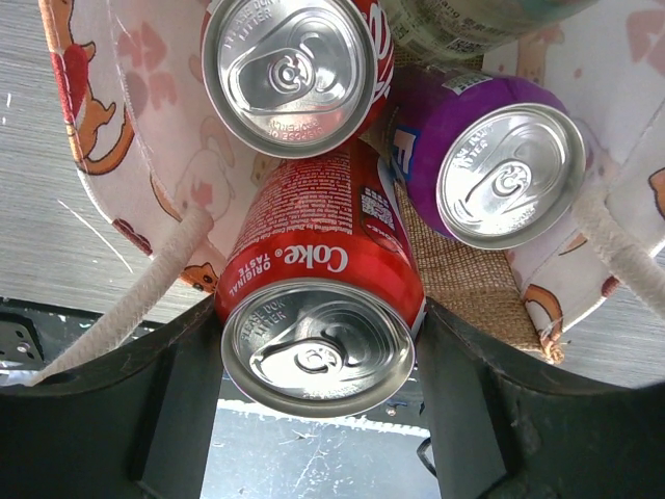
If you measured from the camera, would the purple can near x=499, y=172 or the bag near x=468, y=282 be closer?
purple can
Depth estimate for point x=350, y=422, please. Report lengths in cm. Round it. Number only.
48
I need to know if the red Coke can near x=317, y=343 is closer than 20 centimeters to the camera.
yes
